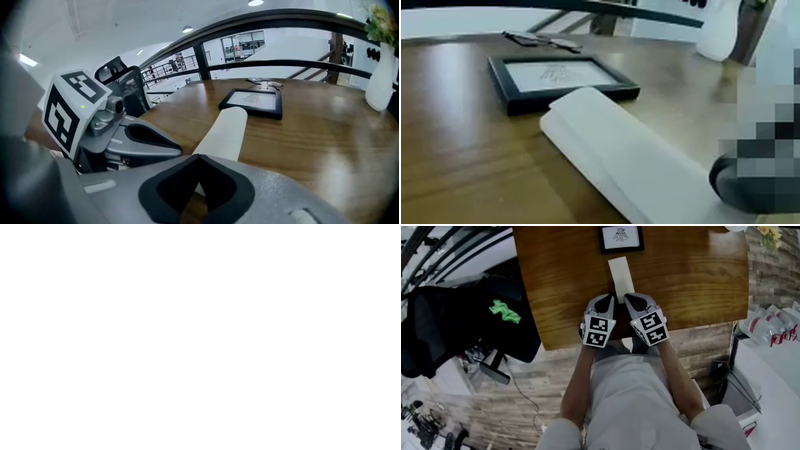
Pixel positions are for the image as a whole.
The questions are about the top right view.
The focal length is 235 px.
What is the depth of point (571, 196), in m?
0.139
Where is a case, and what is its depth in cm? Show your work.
Location: (624, 143)
Edges: (619, 211), (669, 144)
Size in the image = √((669 - 619)² + (211 - 144)²) = 84 px
Actual size ≈ 5.4 cm
Distance from the camera = focal length · actual size / size in the image = 235 · 5.4 / 84 = 15.1 cm
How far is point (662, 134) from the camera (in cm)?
22.5
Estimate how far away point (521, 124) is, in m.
0.184
